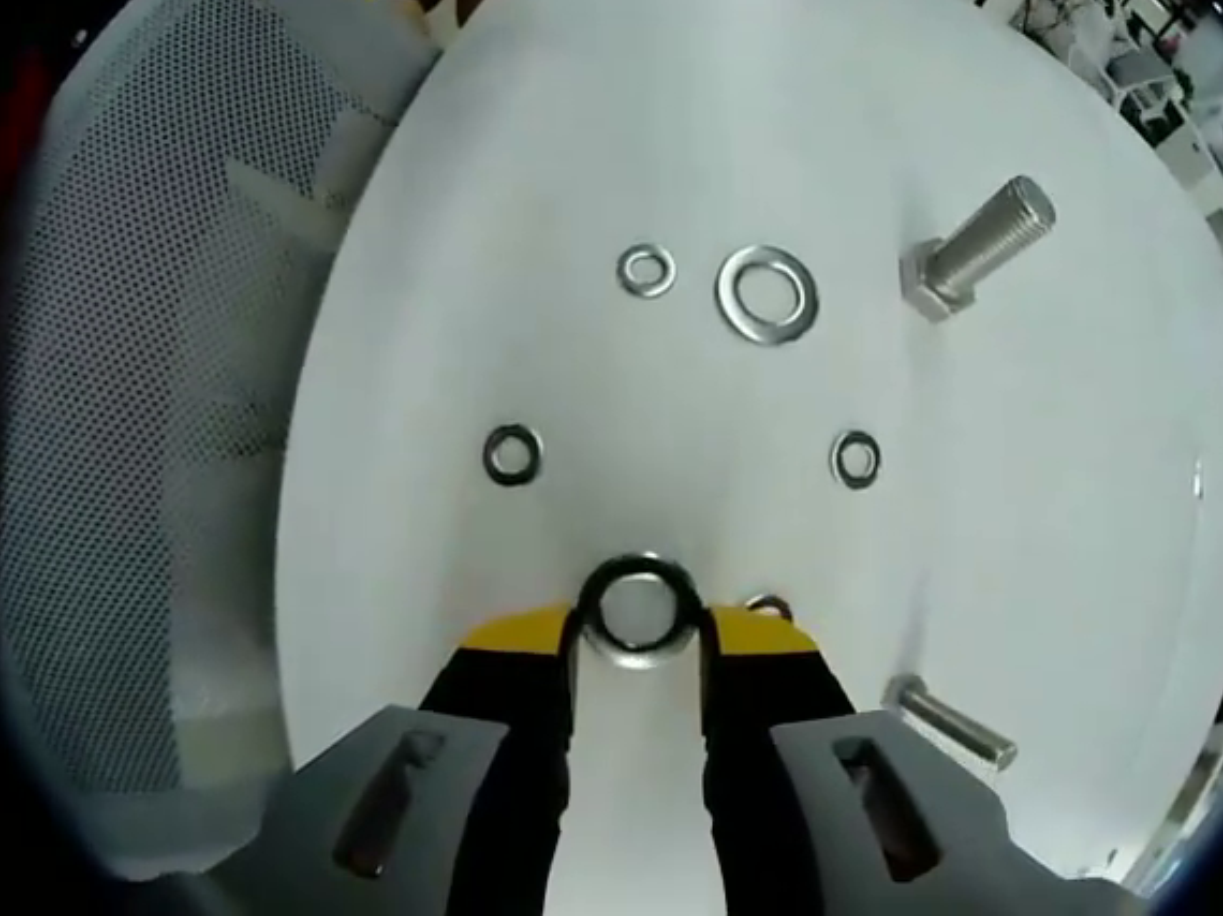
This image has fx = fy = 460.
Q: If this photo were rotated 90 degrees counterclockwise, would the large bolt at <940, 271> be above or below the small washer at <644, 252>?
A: above
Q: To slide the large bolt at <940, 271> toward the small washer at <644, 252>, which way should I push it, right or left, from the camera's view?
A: left
